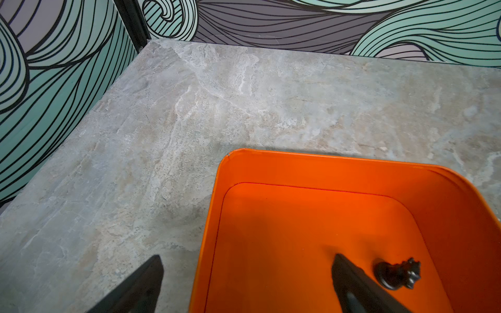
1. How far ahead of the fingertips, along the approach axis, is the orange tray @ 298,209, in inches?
Close to 2.8 in.
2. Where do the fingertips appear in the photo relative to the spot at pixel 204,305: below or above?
In the photo, the fingertips are above the spot at pixel 204,305.
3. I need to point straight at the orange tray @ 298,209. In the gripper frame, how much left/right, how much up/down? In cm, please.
The gripper should go 5.1 cm right and 2.7 cm down.
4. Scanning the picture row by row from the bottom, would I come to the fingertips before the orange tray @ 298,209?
Yes.
